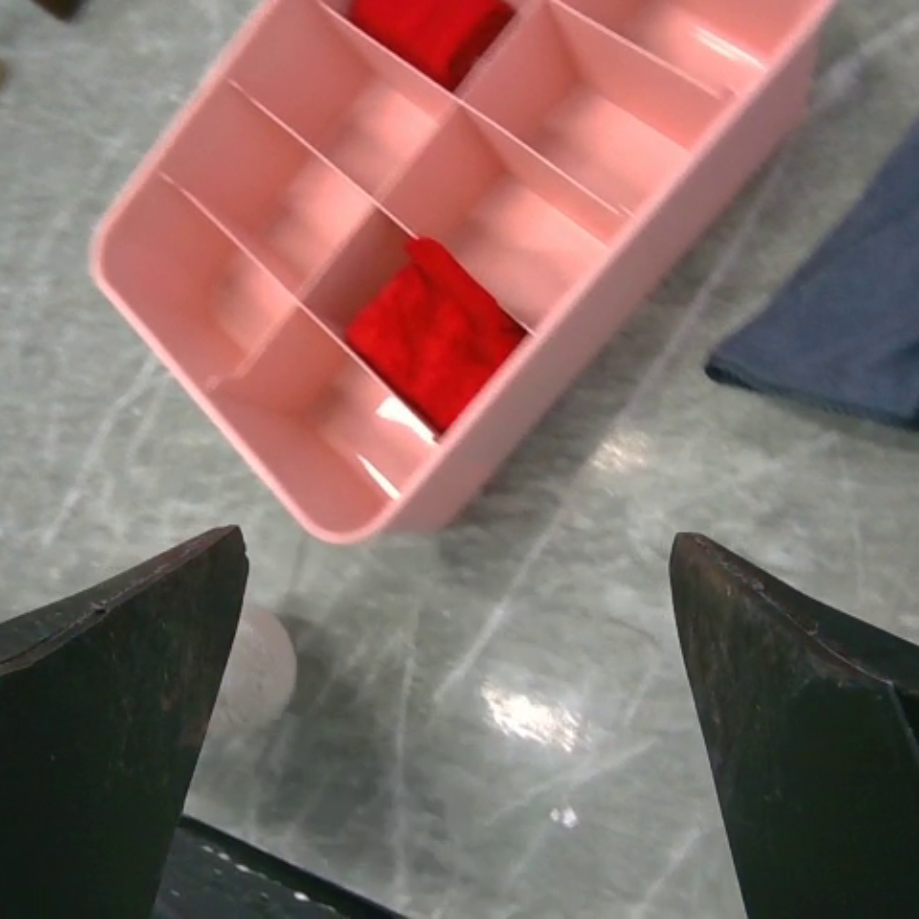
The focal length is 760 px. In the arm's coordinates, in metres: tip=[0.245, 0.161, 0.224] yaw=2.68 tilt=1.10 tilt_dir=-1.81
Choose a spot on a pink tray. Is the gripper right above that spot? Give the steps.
Pink tray: at (607, 129)
Where the gripper would land: (655, 573)
Error right in the image ~ -0.014 m
Error up in the image ~ 0.222 m
Image right, in the arm's axes = (cos(yaw), sin(yaw)) = (cos(2.68), sin(2.68)) = (-0.895, 0.445)
Image up, in the arm's axes = (-sin(yaw), cos(yaw)) = (-0.445, -0.895)
Move = error right * image right + error up * image up = -0.014 * (-0.895, 0.445) + 0.222 * (-0.445, -0.895) = (-0.086, -0.205) m
Target = tip + move = (0.245, 0.161) + (-0.086, -0.205) = (0.159, -0.044) m
Distance to move = sqrt((-0.086)**2 + (-0.205)**2) = 0.222 m
Lined up (within 0.02 m)? 0.222 >= 0.02, so no
